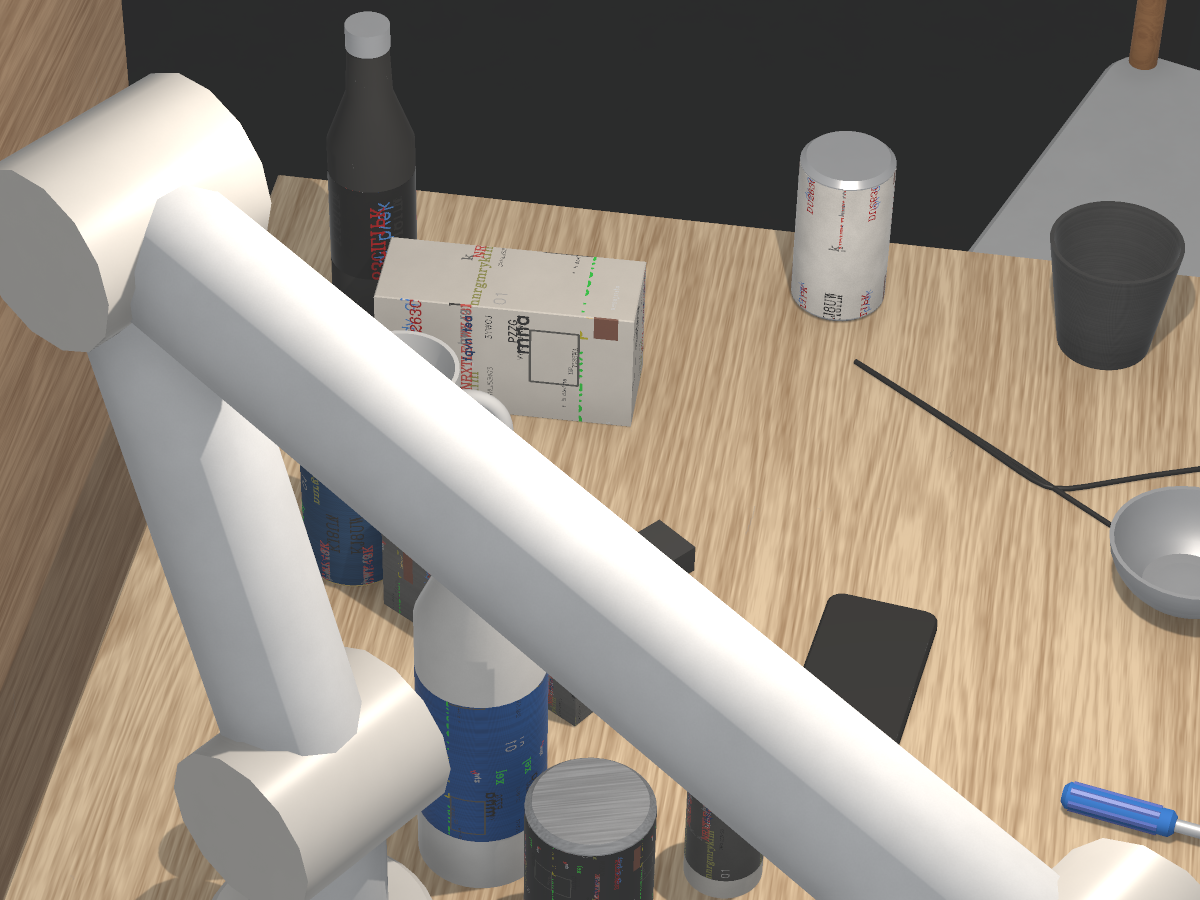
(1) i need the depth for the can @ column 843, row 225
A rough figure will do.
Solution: It's roughly 2.4 metres from the lens.
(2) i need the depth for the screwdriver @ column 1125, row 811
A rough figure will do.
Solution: It's roughly 2.1 metres from the lens.
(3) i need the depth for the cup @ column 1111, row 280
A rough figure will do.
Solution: It's roughly 2.3 metres from the lens.
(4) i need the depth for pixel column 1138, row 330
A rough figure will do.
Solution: It's roughly 2.4 metres from the lens.
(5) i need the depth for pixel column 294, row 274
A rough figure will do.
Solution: It's roughly 1.7 metres from the lens.
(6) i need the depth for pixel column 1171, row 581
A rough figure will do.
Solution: It's roughly 2.2 metres from the lens.
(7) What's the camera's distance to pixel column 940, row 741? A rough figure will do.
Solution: Estimated at 2.1 metres.
